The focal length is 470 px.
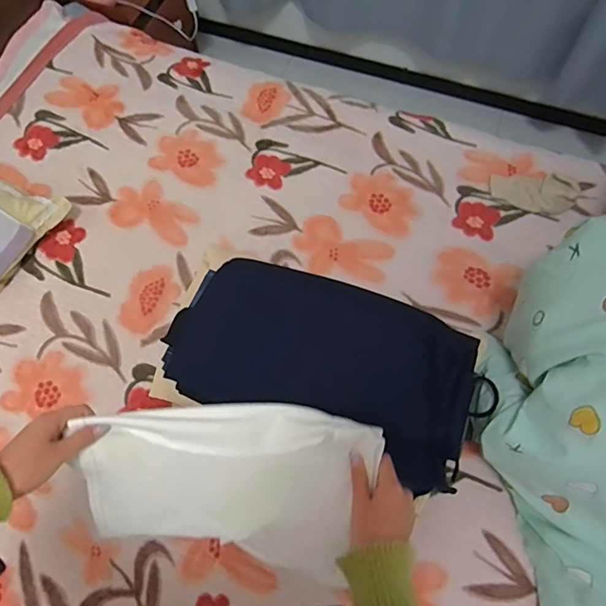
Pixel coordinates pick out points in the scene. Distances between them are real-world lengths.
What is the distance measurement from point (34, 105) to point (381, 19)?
107.6 centimetres

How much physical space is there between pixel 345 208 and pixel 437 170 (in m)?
0.235

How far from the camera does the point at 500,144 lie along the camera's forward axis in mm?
1090

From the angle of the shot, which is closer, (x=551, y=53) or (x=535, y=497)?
(x=535, y=497)

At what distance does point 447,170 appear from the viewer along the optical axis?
3.445 ft

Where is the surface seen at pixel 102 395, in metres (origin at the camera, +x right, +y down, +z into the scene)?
(-0.370, 0.170, 0.866)

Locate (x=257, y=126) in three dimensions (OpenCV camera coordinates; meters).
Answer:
(-0.107, -0.416, 1.103)

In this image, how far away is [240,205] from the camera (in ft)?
3.332

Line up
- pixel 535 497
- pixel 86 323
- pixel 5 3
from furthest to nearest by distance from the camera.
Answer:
pixel 5 3, pixel 86 323, pixel 535 497

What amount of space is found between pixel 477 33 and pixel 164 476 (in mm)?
1474

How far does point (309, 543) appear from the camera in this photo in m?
0.525

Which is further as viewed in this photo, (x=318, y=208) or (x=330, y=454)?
(x=318, y=208)

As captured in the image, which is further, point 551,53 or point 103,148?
point 551,53

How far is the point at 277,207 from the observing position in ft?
3.324

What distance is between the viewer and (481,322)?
890mm

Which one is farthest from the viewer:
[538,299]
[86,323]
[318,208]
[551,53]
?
[551,53]

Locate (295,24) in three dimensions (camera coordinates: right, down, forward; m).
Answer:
(-0.025, -0.993, 1.674)

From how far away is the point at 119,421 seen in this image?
49.2 centimetres

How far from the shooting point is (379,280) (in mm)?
935

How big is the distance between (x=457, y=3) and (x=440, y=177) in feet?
2.222

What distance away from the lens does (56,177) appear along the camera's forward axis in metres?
1.053

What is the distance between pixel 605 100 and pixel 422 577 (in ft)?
4.213

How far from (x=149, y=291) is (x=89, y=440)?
0.505 meters
